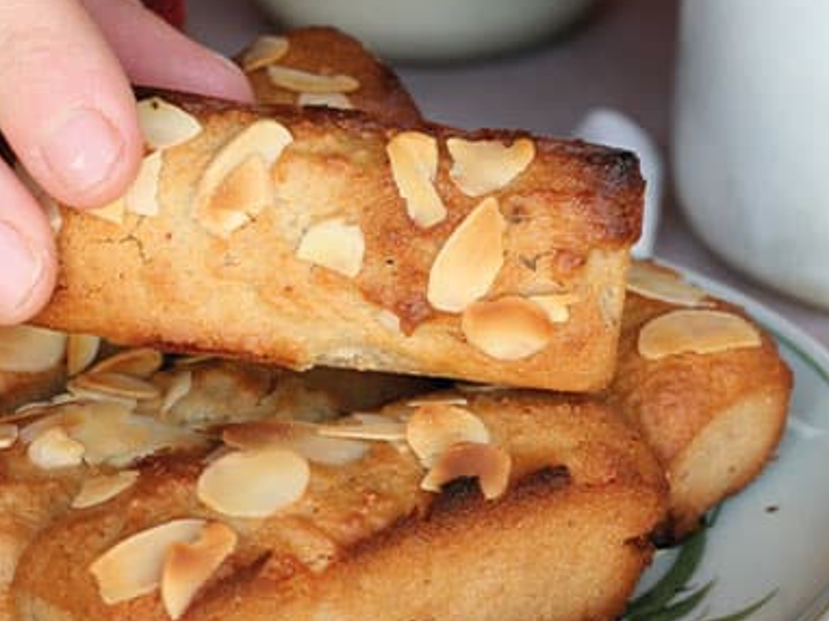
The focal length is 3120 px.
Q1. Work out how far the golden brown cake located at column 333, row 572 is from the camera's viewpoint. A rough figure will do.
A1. 14 in

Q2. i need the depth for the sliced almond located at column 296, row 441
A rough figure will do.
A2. 15 in

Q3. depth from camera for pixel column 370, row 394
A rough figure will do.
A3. 16 in

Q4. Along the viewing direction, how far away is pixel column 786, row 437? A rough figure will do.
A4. 17 in

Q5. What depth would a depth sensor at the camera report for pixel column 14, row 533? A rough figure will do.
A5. 15 in

